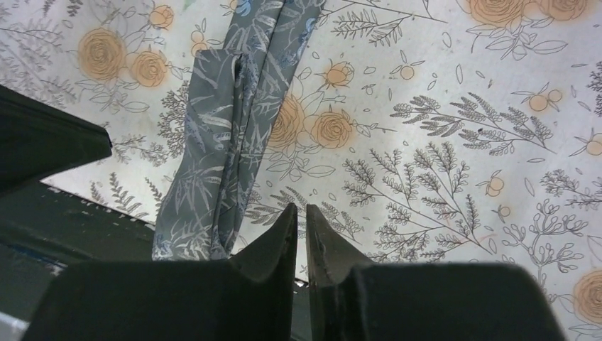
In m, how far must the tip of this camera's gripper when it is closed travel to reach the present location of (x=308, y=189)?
0.078

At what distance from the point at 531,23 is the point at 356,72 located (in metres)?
0.118

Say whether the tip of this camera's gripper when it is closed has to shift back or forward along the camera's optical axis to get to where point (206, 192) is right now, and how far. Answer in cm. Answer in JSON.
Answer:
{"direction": "forward", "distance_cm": 3.7}

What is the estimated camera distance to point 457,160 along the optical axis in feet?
0.702

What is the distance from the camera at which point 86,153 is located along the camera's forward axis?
0.157 m

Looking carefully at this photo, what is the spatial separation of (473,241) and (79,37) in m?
0.335

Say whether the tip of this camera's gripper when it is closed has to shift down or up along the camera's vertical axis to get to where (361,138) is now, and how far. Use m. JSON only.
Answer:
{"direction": "up", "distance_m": 0.044}

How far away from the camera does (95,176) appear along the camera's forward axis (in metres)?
0.246

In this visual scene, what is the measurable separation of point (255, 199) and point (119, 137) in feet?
0.392

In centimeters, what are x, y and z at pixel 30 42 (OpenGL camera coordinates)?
(-21.7, 10.5, -24.2)

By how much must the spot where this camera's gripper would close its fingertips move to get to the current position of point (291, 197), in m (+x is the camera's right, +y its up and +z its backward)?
(-0.008, 0.001, -0.080)

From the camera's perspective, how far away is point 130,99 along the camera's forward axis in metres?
0.237

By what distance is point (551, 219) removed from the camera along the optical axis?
0.690 ft

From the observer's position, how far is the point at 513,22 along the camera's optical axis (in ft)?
0.664

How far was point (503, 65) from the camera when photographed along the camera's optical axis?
0.205 metres

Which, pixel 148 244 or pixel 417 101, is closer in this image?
pixel 417 101

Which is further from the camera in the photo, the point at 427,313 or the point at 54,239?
the point at 54,239

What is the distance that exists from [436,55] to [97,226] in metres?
0.291

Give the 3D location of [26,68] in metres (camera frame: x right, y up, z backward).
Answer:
(-0.223, 0.085, -0.244)

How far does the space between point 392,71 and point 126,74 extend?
7.89 inches

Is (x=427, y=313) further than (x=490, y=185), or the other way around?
(x=490, y=185)

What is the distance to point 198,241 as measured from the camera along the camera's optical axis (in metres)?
0.183

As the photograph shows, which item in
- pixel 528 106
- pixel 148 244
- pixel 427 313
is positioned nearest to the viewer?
pixel 427 313

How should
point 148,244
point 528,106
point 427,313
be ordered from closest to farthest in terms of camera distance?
1. point 427,313
2. point 528,106
3. point 148,244

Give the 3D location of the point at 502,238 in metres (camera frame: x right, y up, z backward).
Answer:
(0.140, -0.045, -0.215)

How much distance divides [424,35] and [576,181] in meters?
0.143

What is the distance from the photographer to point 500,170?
0.693ft
